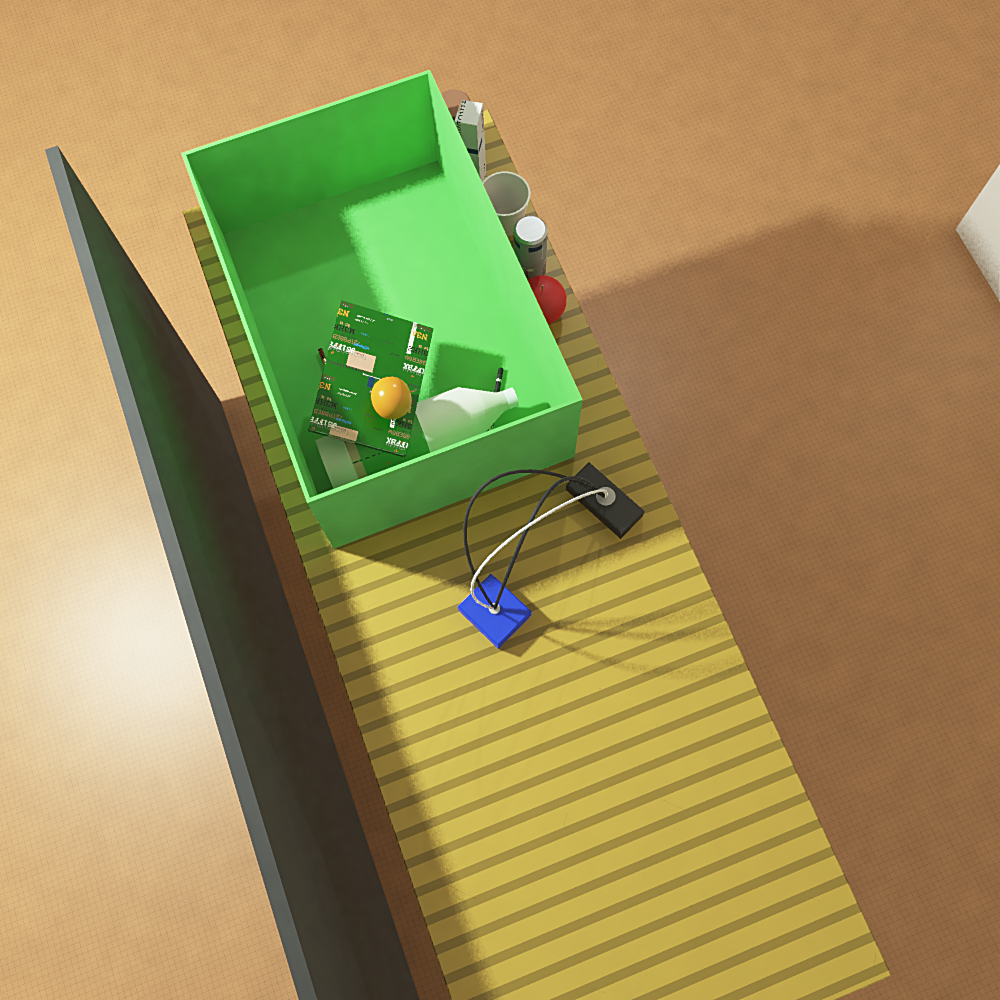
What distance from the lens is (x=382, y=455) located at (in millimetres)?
1619

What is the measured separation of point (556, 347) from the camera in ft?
4.977

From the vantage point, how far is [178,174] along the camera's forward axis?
2730mm

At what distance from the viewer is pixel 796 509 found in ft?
7.934

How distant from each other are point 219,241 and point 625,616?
836 millimetres

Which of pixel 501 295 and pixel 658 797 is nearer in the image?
pixel 658 797

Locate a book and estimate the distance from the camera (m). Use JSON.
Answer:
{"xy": [360, 368], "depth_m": 1.615}

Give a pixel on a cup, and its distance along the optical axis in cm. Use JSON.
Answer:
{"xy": [508, 197], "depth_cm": 182.3}

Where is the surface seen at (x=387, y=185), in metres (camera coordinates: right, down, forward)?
(-0.193, -0.541, 1.862)

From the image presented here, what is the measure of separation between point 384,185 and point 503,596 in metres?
0.760

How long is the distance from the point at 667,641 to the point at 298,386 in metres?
0.708

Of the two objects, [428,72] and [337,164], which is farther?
[337,164]

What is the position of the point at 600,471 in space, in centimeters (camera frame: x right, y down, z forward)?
(15.7, -4.5, 169.1)

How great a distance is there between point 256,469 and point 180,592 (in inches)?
42.93

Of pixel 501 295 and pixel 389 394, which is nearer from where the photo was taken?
pixel 389 394

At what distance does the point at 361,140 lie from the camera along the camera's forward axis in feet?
5.753

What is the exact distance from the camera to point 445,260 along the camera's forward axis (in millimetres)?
1813

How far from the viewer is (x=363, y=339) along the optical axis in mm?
1629

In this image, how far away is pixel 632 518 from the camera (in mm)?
1634
